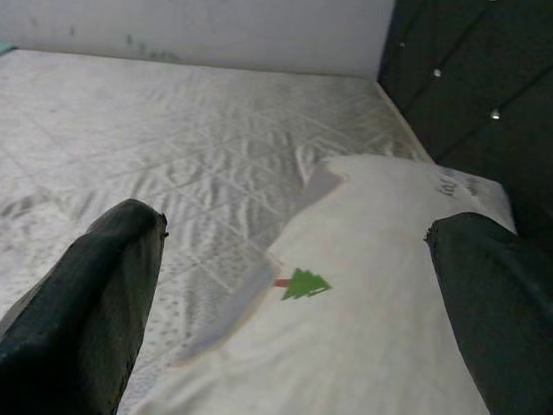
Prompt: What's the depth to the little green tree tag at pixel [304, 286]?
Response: It's roughly 0.406 meters from the lens.

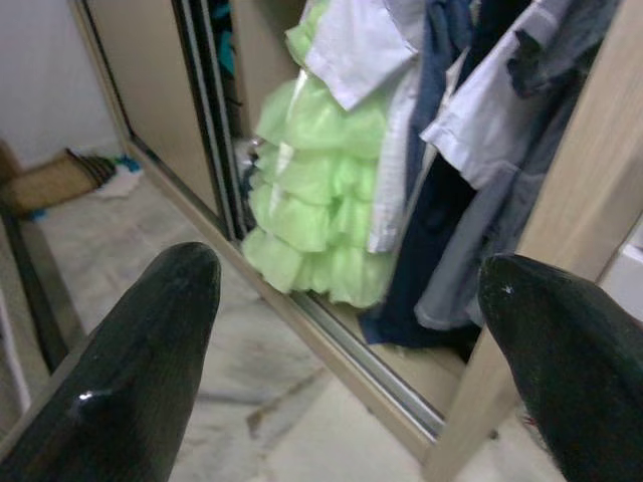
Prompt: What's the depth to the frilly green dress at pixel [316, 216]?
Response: It's roughly 0.676 meters from the lens.

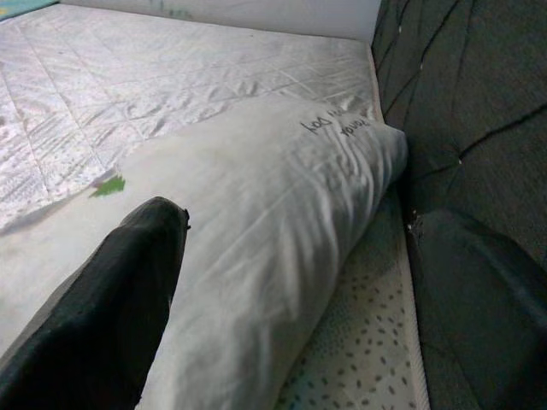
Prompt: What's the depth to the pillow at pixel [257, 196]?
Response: It's roughly 0.369 meters from the lens.

